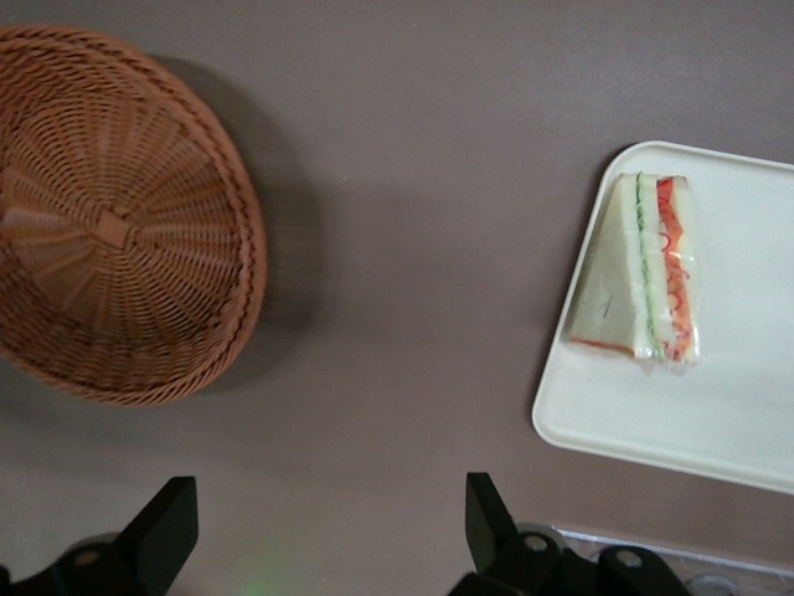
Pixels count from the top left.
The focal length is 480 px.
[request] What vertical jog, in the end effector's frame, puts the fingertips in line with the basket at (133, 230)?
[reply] Up: 7.4 cm
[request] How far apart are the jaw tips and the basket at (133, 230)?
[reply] About 33.8 cm
